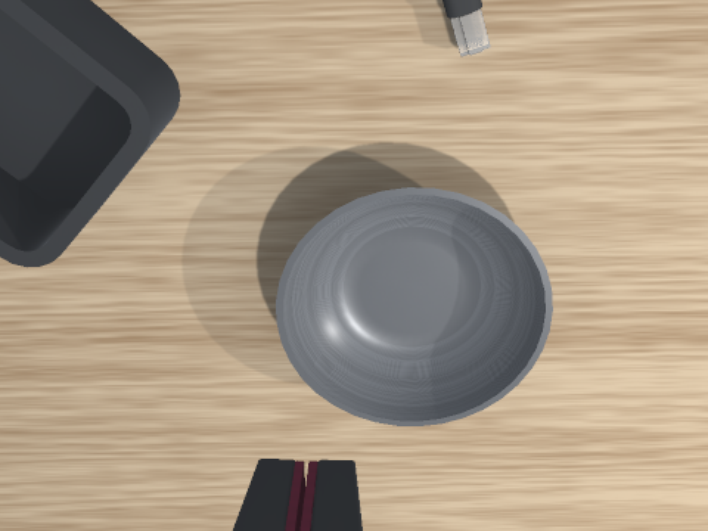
Between the spot at (373, 313) and the plug at (468, 25), the one closer to the camera is the plug at (468, 25).
The z-distance from the camera to the tray at (27, 117) is 31.9 centimetres.
In camera coordinates, the bowl at (413, 307) has a depth of 35.2 centimetres.
